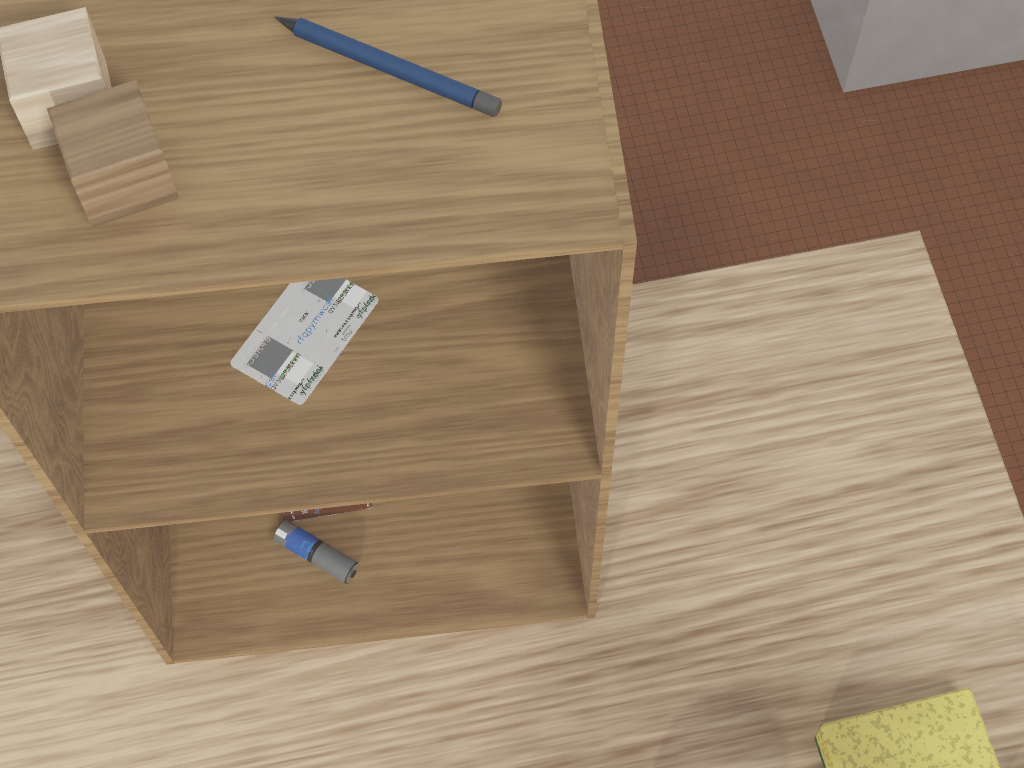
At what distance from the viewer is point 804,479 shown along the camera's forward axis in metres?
1.289

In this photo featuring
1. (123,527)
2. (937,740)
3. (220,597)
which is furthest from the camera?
(220,597)

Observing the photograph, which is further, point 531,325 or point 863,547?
point 863,547

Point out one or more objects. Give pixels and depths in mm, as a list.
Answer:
- battery (316,551): 1242 mm
- card (304,335): 1035 mm

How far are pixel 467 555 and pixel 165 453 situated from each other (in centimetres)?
32.1

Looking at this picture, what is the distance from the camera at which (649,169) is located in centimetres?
227.3

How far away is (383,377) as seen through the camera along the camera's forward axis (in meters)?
1.023

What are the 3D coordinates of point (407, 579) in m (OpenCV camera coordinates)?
(-0.078, 0.145, 1.251)

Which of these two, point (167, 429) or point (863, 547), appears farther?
point (863, 547)

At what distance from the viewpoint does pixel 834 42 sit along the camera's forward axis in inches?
91.15

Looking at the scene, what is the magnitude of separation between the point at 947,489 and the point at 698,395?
202 millimetres

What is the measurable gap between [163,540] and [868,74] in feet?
4.574

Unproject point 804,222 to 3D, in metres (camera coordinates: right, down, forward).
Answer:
(0.388, -0.214, 2.235)

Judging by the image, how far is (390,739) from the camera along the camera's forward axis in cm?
120.6

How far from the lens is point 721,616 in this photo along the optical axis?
48.92 inches

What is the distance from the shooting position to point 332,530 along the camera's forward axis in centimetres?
126.9

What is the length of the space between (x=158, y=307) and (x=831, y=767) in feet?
1.820

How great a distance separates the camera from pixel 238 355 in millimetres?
1030
